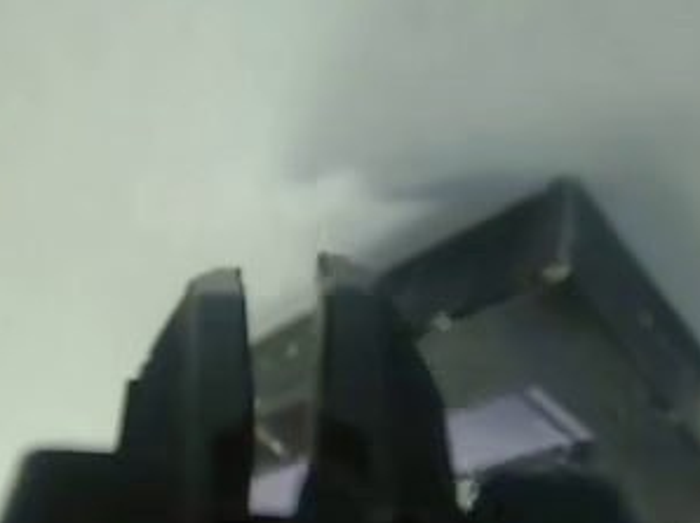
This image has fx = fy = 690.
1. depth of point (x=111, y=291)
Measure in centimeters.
15.5
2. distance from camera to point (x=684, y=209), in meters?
0.108
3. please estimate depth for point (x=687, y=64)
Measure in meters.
0.098
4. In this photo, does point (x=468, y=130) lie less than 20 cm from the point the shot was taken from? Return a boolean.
true
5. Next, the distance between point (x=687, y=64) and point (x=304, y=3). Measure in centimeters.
5.2
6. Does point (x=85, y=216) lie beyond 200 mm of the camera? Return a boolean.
false
